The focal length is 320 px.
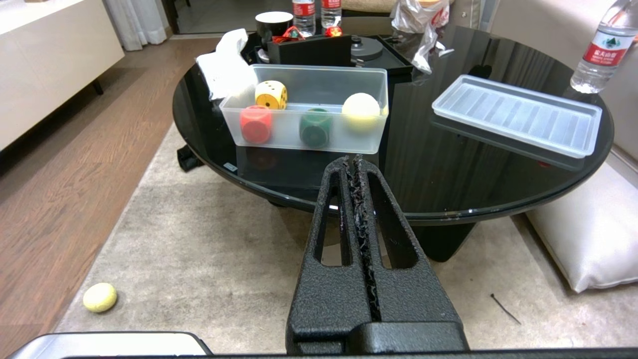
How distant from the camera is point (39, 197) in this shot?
3.560 ft

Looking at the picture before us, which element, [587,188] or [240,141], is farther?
[587,188]

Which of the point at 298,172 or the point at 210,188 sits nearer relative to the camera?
the point at 298,172

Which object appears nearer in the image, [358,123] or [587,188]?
[358,123]

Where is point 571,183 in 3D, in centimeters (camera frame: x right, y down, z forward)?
(36.8, 1.1, 47.9)

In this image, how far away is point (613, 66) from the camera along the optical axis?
0.63m

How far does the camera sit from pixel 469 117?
59.5 centimetres

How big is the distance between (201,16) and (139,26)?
2.209 ft

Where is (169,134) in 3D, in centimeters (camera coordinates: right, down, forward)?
(-64.4, -17.6, 136.2)

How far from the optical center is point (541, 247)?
0.89 meters

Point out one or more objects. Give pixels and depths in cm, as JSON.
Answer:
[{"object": "tennis ball", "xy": [99, 297], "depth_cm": 74.5}, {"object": "rug", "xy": [210, 260], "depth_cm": 87.8}]

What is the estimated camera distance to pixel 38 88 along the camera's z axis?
1.24 metres

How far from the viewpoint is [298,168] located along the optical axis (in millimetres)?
509

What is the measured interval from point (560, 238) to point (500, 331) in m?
0.29

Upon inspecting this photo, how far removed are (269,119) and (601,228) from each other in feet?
2.73

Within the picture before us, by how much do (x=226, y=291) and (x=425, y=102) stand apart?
64.3 centimetres

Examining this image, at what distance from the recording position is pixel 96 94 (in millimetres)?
1675

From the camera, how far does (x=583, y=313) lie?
751 millimetres
